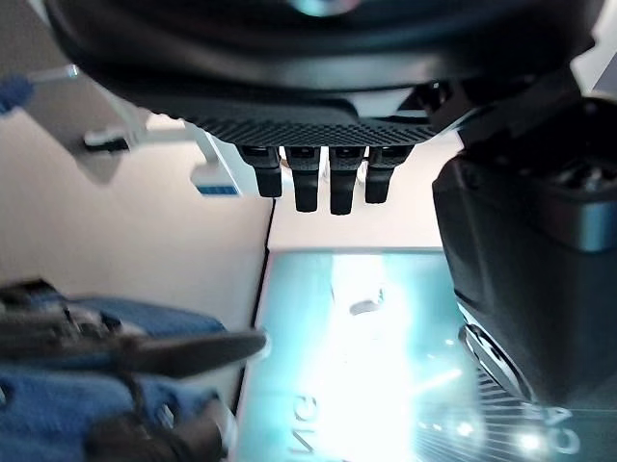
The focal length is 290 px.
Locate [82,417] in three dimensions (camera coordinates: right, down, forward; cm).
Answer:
(-11.3, 8.2, 13.4)

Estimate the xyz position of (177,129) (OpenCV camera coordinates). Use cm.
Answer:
(-37.8, -28.8, 74.9)

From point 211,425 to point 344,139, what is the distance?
161 millimetres

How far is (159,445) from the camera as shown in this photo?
0.447 feet

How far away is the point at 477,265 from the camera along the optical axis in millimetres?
83

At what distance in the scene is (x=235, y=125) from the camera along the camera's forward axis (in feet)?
0.212

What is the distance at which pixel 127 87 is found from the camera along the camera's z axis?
2.09 inches

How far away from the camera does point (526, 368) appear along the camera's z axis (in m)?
0.078

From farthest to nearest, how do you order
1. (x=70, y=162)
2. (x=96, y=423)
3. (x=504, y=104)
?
(x=70, y=162) > (x=96, y=423) > (x=504, y=104)

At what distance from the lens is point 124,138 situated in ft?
2.431

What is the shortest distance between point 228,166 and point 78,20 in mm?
647

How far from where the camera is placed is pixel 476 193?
0.073 m

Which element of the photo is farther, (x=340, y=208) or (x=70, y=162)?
(x=70, y=162)

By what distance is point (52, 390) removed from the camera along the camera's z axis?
0.139m

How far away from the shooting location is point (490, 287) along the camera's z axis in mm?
81

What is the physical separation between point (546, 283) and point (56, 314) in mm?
308

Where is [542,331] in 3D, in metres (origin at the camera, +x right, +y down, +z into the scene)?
(0.054, 0.022, 0.072)

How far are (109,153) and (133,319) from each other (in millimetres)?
761

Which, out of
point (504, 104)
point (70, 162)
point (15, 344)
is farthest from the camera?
point (70, 162)

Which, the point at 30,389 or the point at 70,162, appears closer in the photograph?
the point at 30,389

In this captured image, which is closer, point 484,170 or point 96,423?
point 484,170
